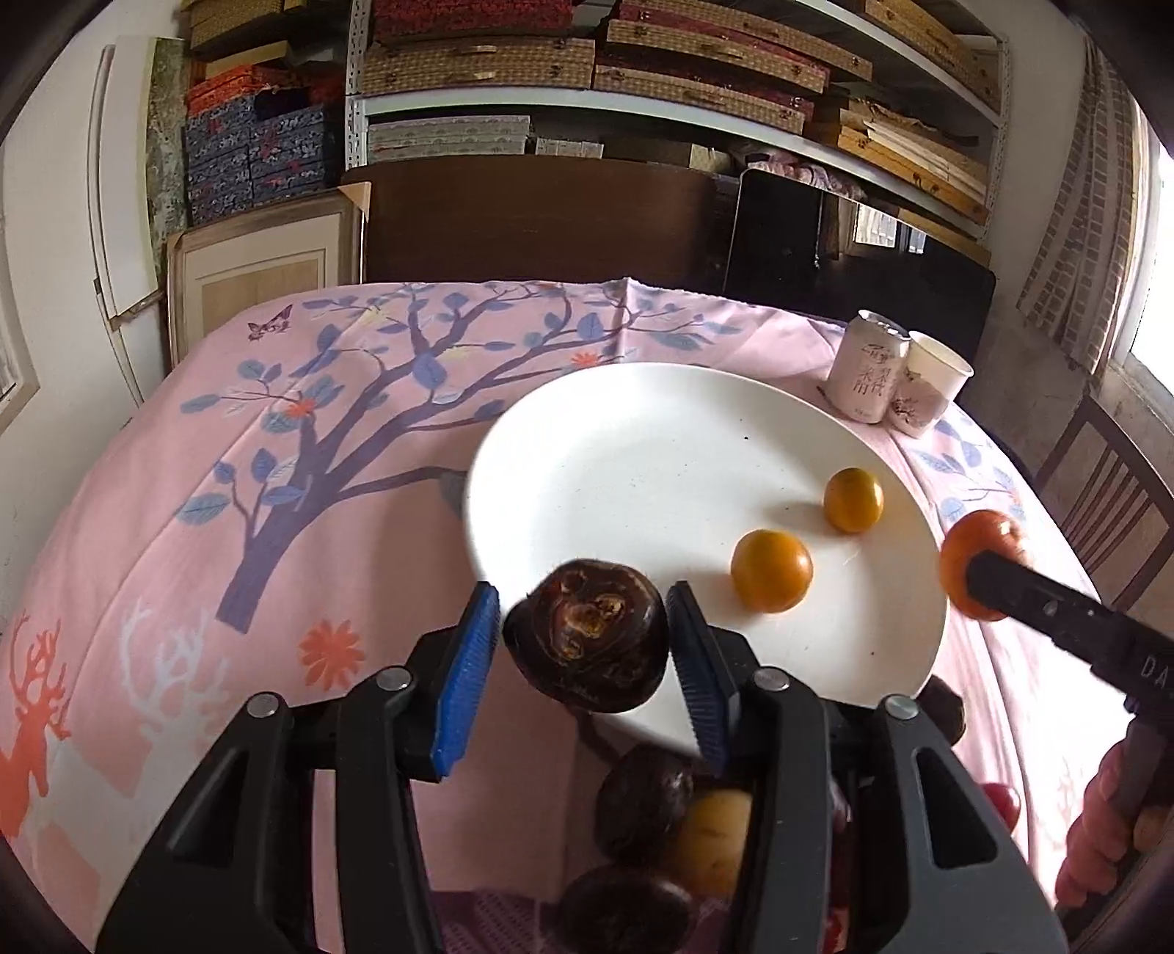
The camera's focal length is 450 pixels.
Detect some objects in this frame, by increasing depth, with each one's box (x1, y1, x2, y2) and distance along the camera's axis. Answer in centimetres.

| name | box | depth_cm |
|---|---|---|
| yellow potato | [666, 789, 752, 900] | 9.8 |
| orange tomato | [730, 529, 813, 613] | 17.2 |
| orange tomato | [823, 467, 884, 534] | 21.9 |
| white plate | [465, 363, 947, 750] | 26.0 |
| white paper cup | [886, 331, 974, 437] | 29.4 |
| white can | [823, 310, 910, 423] | 31.4 |
| picture frame | [167, 183, 371, 367] | 81.1 |

